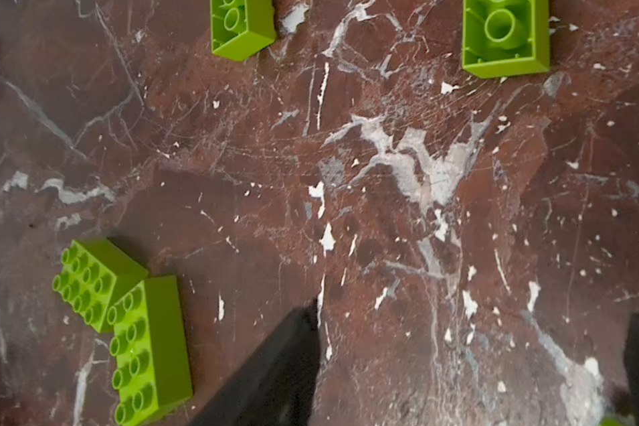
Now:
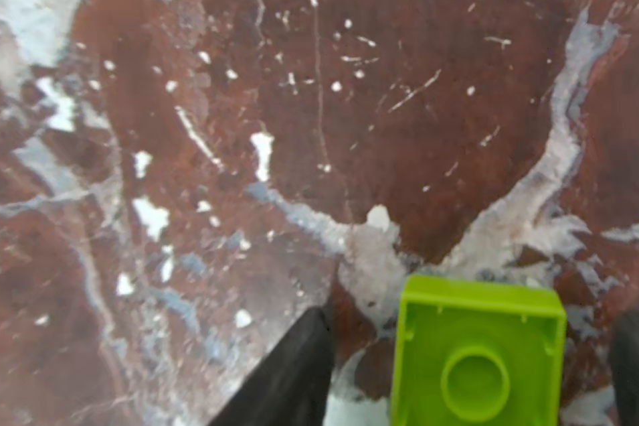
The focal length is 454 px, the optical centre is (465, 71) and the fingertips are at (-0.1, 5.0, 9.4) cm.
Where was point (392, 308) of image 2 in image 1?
out of view
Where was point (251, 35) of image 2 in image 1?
[541, 224]
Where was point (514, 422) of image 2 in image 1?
out of view
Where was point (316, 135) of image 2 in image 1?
[565, 297]
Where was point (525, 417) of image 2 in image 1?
out of view
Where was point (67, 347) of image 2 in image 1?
[414, 354]
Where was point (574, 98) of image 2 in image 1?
out of view
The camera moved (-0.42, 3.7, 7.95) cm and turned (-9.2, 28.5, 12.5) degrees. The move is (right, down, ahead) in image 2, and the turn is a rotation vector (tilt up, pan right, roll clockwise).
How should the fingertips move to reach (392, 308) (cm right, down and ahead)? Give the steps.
Same point in image 1: out of view, so can't triangulate
Estimated depth ≈ 10.0 cm
Right of the camera ≈ -1.6 cm
Down from the camera ≈ 4.9 cm
From the fingertips = (right, down, depth) - fingertips = (-1.6, 4.9, 10.0) - (-0.1, 5.0, 9.4) = (-1.5, -0.1, 0.6) cm
If I closed now, would that point be between the fingertips? maybe
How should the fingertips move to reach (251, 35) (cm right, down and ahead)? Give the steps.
Same point in image 1: (541, 224)
Lens distortion: small, but non-square pixels can throw off triangulation
Estimated depth ≈ 10.2 cm
Right of the camera = (x - centre x) * depth / focal length = (251 - 465) * 10.2 / 454 = -4.8 cm
Down from the camera = (y - centre y) * depth / focal length = (35 - 71) * 10.2 / 454 = -0.8 cm
From the fingertips = (right, down, depth) - fingertips = (-4.8, -0.8, 10.2) - (-0.1, 5.0, 9.4) = (-4.7, -5.8, 0.8) cm
If I closed now, would that point be between the fingertips? no
